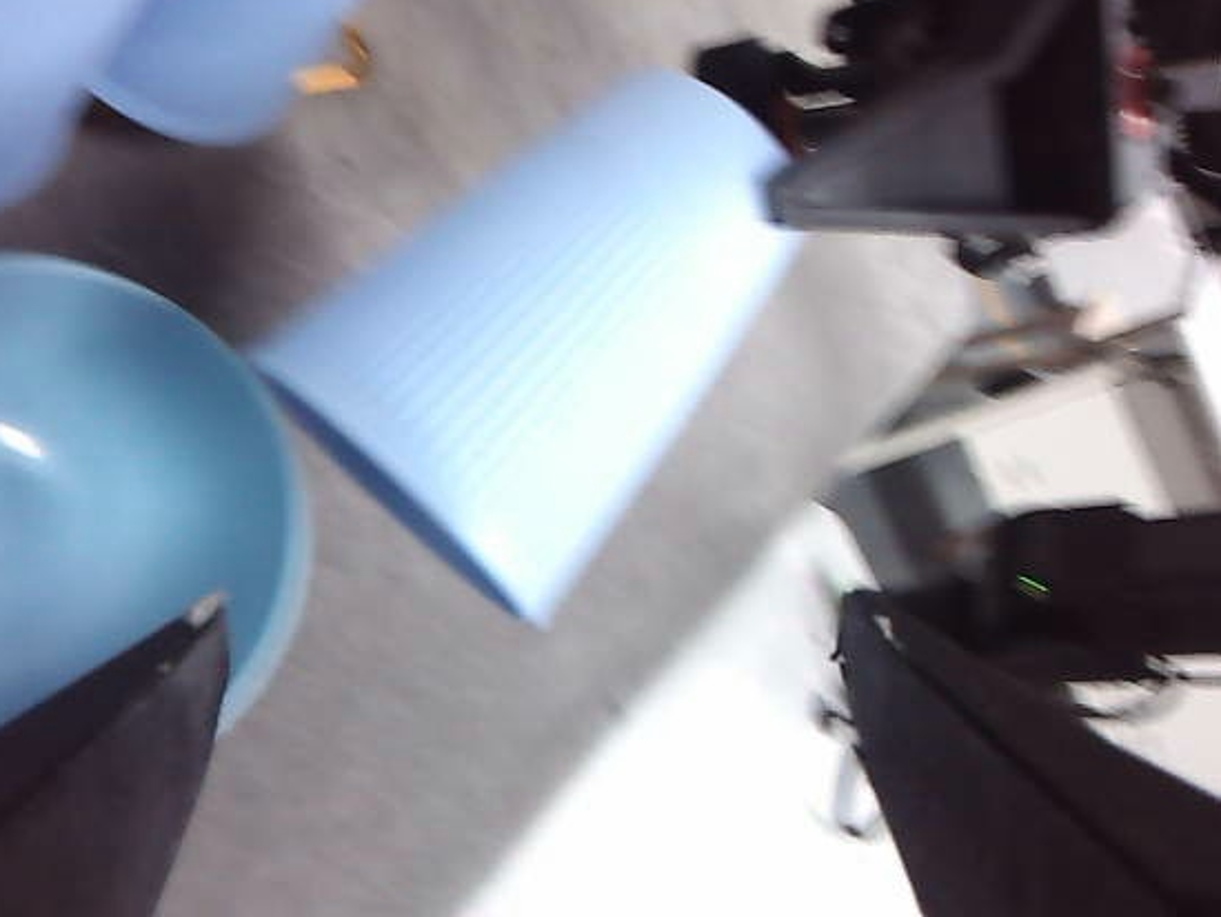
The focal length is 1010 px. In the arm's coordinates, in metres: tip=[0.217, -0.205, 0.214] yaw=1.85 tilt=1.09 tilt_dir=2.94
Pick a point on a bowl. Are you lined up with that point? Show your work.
Bowl: pixel (54, 462)
Where the gripper would land if it went straight down: (18, 818)
Error right in the picture: about -0.019 m (as if seen from straight overhead; perspective puts the point's pixel right of the landing spot)
Error up in the picture: about 0.082 m
Picture right, in the arm's axes = (cos(yaw), sin(yaw)) = (cos(1.85), sin(1.85)) = (-0.276, 0.961)
Picture up, in the arm's axes = (-sin(yaw), cos(yaw)) = (-0.961, -0.276)
Move = error right * picture right + error up * picture up = -0.019 * (-0.276, 0.961) + 0.082 * (-0.961, -0.276) = (-0.074, -0.041) m
Target = tip + move = (0.217, -0.205) + (-0.074, -0.041) = (0.143, -0.246) m
Length of the move = sqrt((-0.074)^2 + (-0.041)^2) = 0.085 m
Lined up (within 0.02 m)? 0.085 >= 0.02, so no
